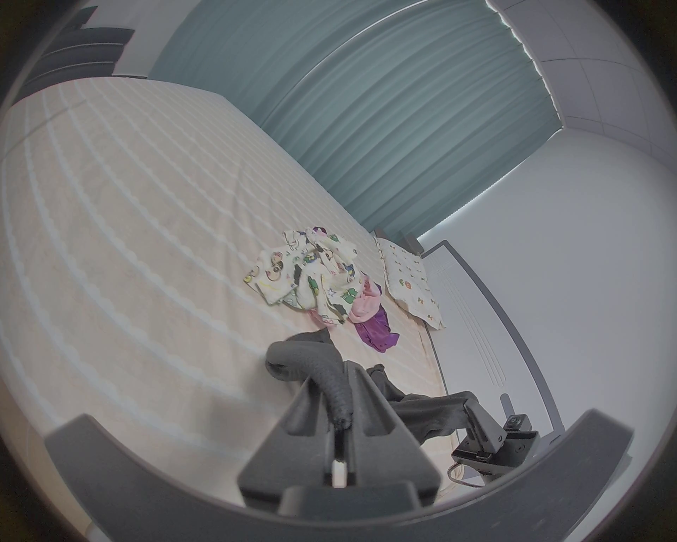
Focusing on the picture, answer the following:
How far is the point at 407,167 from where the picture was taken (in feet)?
4.429

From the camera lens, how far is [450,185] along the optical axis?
140.1 cm

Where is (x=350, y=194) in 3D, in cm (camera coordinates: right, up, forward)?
(10.7, 66.9, 152.3)

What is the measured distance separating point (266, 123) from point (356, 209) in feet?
3.499

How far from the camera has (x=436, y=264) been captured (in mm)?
1276

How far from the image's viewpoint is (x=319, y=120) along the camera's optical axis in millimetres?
1165

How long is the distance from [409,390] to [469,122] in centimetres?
191.4

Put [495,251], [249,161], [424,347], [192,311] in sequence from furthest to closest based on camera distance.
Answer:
[495,251] > [424,347] > [249,161] > [192,311]

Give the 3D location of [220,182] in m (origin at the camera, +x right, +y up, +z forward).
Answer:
(-0.309, 0.232, 0.402)

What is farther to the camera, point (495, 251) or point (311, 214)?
point (495, 251)

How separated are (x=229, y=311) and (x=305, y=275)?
165mm

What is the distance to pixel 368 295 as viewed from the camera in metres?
0.490

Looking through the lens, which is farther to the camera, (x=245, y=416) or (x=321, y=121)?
(x=321, y=121)

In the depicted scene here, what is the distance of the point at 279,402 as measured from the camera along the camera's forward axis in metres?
0.237

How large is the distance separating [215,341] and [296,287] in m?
0.188

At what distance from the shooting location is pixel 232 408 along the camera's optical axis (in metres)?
0.184

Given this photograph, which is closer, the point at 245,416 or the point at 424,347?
the point at 245,416

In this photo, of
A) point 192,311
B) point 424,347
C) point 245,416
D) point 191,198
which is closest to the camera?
point 245,416

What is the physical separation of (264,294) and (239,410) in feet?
0.640

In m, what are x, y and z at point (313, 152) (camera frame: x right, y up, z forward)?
(-0.195, 0.958, 1.323)

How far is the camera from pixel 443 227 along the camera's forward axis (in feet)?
4.985

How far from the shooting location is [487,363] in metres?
0.642

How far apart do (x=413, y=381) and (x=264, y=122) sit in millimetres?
1922
